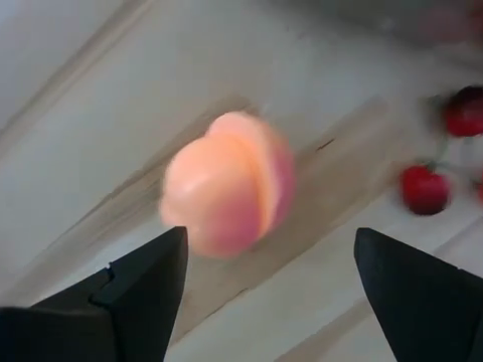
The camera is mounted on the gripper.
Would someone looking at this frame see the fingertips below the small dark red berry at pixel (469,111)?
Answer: Yep.
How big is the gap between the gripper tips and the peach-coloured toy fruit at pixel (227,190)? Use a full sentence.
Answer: The peach-coloured toy fruit at pixel (227,190) sits 2.7 cm from the gripper's fingertips.
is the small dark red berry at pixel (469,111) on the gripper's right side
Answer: Yep.
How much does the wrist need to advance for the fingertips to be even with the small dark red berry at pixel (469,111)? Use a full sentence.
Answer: Ignoring sideways offset, the small dark red berry at pixel (469,111) is ahead of the fingertips along the gripper's axis by 4.9 cm.
